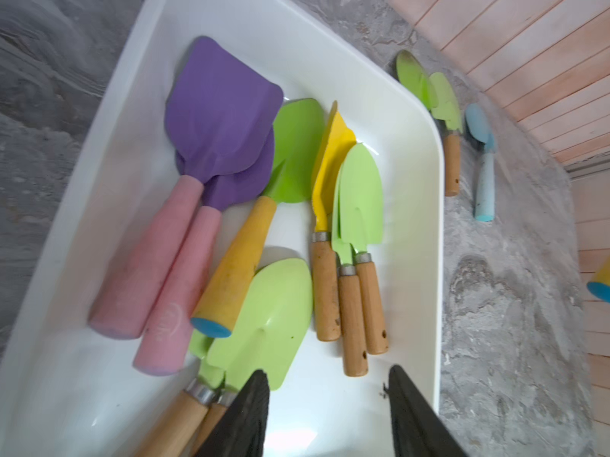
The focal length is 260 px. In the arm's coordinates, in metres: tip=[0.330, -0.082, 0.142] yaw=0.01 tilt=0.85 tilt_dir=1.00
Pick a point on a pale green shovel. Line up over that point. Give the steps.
Pale green shovel: at (262, 317)
Where the gripper would land: (250, 337)
Offset right in the image: about 0.007 m
Offset up in the image: about 0.013 m
Image right, in the arm's axes = (cos(yaw), sin(yaw)) = (cos(0.01), sin(0.01)) = (1.000, 0.010)
Image up, in the arm's axes = (-sin(yaw), cos(yaw)) = (-0.010, 1.000)
Move = offset right * image right + offset up * image up = 0.007 * (1.000, 0.010) + 0.013 * (-0.010, 1.000) = (0.007, 0.013) m
Target = tip + move = (0.330, -0.082) + (0.007, 0.013) = (0.337, -0.069) m
Distance to move = sqrt(0.007^2 + 0.013^2) = 0.015 m
Lined up before the move (within 0.02 m)? 0.015 < 0.02, so yes
